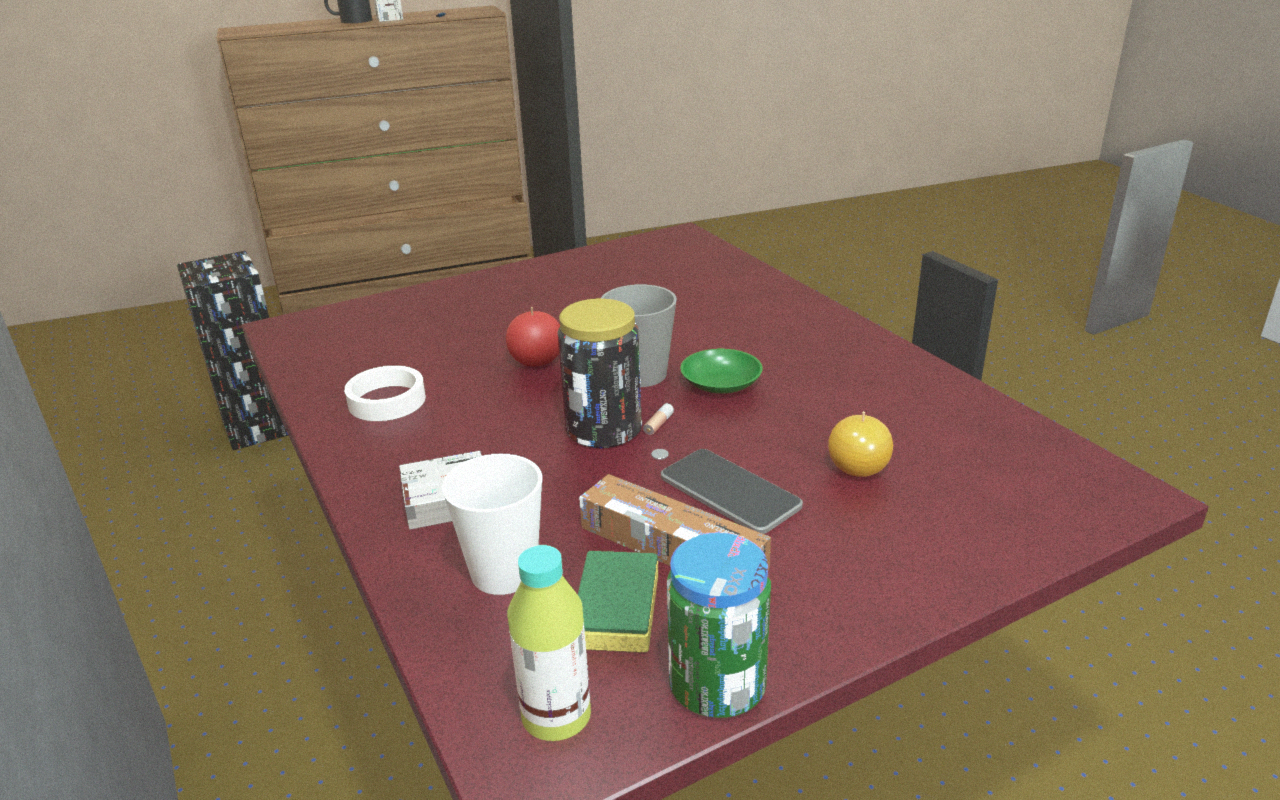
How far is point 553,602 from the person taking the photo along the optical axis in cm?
66.9

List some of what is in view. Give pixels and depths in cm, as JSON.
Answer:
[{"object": "jar", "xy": [600, 372], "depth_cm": 101.1}, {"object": "battery", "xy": [658, 419], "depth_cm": 109.0}]

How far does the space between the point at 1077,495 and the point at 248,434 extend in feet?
6.366

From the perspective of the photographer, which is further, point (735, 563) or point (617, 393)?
point (617, 393)

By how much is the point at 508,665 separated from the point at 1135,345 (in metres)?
2.395

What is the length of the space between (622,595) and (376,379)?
52.4 centimetres

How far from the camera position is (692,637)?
69.6 centimetres

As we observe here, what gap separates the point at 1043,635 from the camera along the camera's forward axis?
67.57 inches

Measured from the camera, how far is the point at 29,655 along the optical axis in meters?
0.843

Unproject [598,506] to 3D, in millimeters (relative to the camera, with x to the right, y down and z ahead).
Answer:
(-39, 101, 913)

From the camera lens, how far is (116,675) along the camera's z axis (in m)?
1.263

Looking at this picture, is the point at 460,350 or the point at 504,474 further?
the point at 460,350

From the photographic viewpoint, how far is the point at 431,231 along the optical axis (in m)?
2.777

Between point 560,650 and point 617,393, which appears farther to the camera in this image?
point 617,393

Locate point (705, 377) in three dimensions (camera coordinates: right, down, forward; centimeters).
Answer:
(8.1, -2.8, 118.9)

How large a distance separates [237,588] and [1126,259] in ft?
7.737

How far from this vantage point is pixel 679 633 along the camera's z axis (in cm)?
70.5

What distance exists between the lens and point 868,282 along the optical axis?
3.072 m
